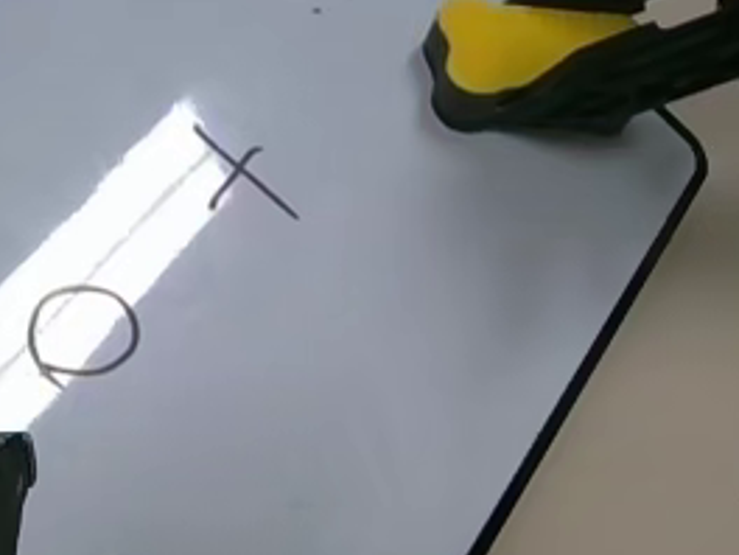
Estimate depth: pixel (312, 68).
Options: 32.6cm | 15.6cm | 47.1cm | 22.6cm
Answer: 32.6cm
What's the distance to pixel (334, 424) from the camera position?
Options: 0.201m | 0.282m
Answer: 0.282m
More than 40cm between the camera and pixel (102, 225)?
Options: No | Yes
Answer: No
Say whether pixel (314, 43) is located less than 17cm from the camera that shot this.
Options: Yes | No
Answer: No
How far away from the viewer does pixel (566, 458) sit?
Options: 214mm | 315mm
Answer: 315mm
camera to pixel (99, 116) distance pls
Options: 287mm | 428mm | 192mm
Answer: 287mm
